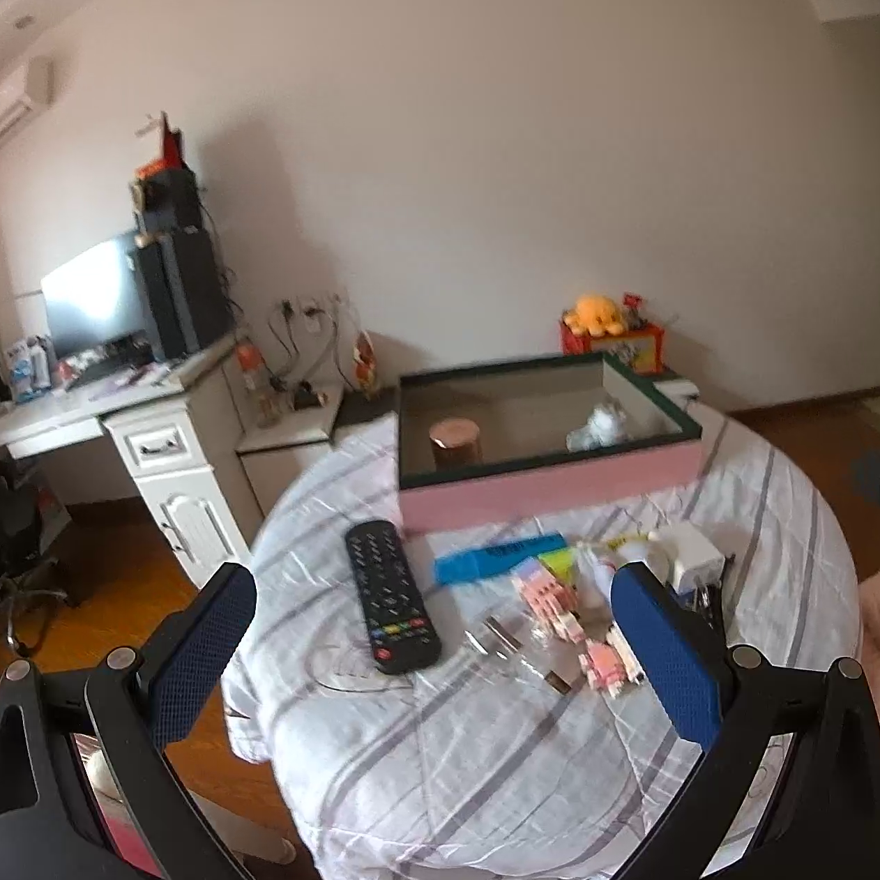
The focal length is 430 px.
3D dist the copper-lidded jar at (456, 443) to the white desk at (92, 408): 43 inches
nearer of the white desk and the small white plug: the small white plug
depth reading for the black remote: 11 inches
the blue strip distance from viewpoint: 12 inches
